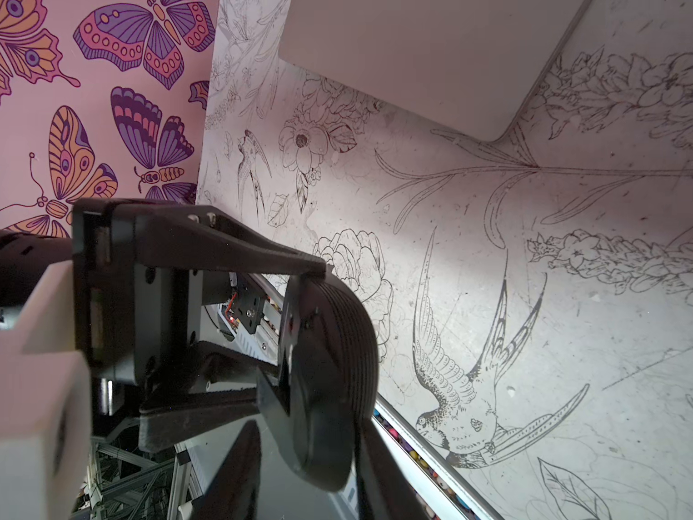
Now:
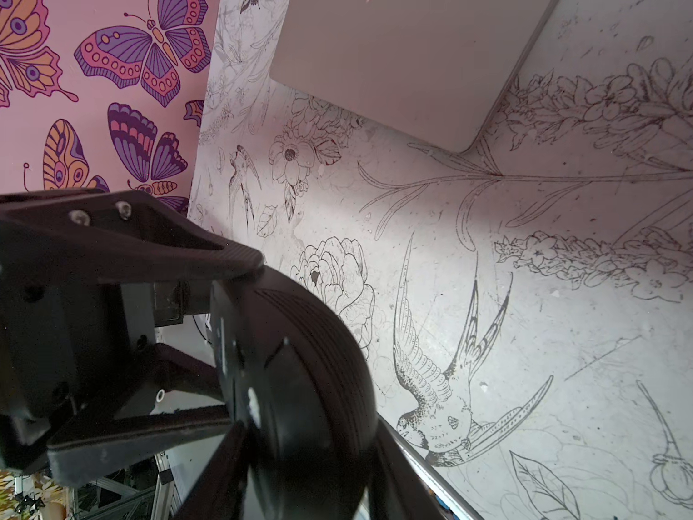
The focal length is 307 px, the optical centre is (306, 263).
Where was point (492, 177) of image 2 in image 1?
[526, 169]
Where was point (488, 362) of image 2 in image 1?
[516, 365]
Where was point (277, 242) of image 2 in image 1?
[289, 233]
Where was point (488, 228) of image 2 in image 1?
[520, 225]
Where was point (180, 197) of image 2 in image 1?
[187, 183]
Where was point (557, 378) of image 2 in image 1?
[594, 387]
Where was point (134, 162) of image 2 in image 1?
[140, 149]
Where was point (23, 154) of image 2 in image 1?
[28, 143]
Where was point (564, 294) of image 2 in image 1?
[605, 298]
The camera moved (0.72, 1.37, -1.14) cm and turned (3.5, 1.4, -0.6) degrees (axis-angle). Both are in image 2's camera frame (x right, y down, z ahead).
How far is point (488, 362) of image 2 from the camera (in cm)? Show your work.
Same point in image 1: (516, 365)
Lens distortion: small
Corrected for the turn = (516, 365) rotated by (-3.5, -1.4, 0.6) degrees = (509, 387)
Disparity in y = 387 - 362 = 25 px
Pixels from centre = 387 - 263 = 124 px
Depth = (focal length * move down - pixels from centre * move ahead) / disparity = (307 * 1.37 - 124 * (-1.14)) / 25 = (420.59 - (-141.36)) / 25 = 561.95 / 25 = 22.5 cm
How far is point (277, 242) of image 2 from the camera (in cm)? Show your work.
Same point in image 1: (289, 233)
Lens distortion: small
Corrected for the turn = (289, 233) rotated by (-3.5, -1.4, 0.6) degrees = (282, 252)
Disparity in y = 252 - 242 = 10 px
Pixels from centre = 252 - 263 = -11 px
Depth = (focal length * move down - pixels from centre * move ahead) / disparity = (307 * 1.37 - (-11) * (-1.14)) / 10 = (420.59 - 12.54) / 10 = 408.05 / 10 = 40.8 cm
